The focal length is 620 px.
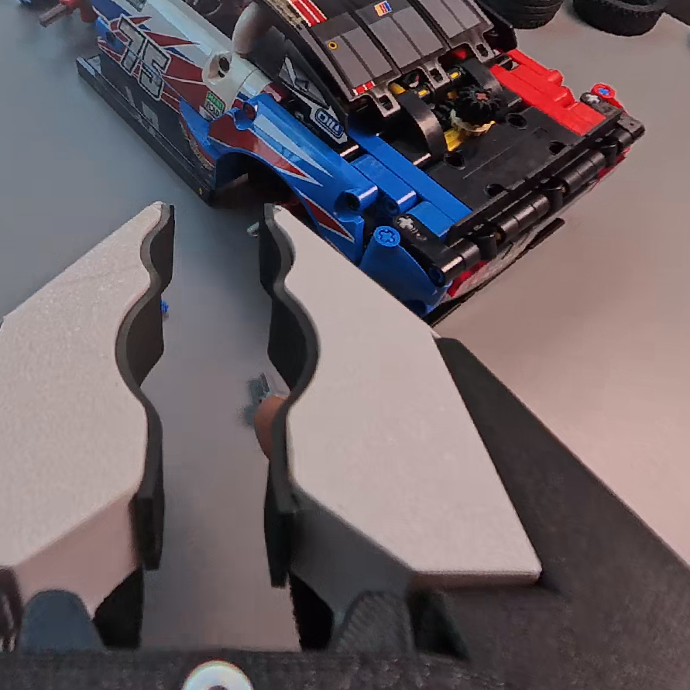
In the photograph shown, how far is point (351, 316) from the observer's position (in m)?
0.100

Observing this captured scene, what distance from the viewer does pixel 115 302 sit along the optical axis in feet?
0.312

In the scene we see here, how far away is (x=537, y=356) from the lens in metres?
0.227

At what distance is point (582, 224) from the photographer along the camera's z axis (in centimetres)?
26.3

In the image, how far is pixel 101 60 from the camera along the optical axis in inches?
9.56

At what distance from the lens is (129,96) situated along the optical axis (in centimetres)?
24.3

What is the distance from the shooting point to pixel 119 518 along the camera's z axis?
6.8 centimetres

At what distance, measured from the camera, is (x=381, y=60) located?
192mm
